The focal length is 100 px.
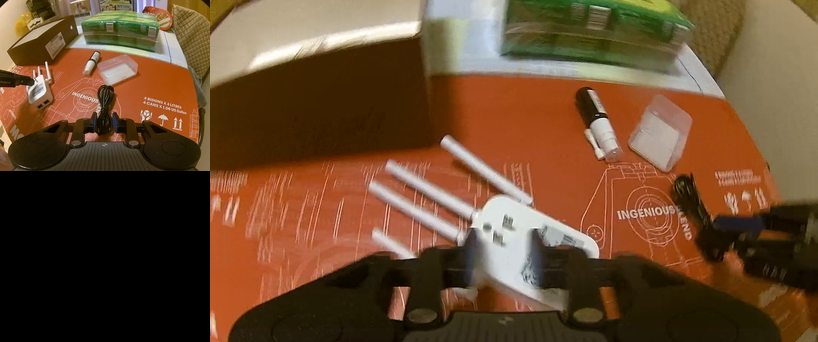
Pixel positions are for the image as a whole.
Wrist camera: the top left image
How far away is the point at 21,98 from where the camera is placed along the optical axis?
0.234 m

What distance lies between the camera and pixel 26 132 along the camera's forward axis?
0.169m

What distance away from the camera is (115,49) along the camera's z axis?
0.310 m

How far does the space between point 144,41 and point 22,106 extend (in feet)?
1.400

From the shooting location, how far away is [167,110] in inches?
6.71

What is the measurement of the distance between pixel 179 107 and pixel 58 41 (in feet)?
1.439

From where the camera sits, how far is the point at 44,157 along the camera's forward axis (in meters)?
0.038

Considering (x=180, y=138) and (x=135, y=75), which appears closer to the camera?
(x=180, y=138)

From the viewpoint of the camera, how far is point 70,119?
0.185 meters

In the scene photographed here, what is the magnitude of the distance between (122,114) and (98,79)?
10.6 centimetres

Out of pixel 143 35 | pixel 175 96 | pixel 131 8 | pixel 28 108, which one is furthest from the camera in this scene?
pixel 131 8

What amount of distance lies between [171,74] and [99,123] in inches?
8.93

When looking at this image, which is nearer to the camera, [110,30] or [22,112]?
[22,112]

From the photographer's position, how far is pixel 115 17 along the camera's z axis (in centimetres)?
27.9

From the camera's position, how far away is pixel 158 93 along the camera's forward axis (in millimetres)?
197

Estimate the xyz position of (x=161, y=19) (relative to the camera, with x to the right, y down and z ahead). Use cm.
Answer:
(31.3, -39.5, 37.0)

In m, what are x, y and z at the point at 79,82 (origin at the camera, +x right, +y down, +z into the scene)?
(-0.066, -0.021, 0.243)

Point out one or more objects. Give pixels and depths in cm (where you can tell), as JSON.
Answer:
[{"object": "quilted chair", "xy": [190, 33]}, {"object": "small spray bottle", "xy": [91, 63], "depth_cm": 25.4}, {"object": "brown cardboard box", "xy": [42, 41], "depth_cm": 24.0}, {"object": "coiled black cable", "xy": [105, 97]}, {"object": "clear plastic box", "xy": [117, 69]}, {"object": "repeater", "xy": [38, 92], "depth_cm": 19.1}]
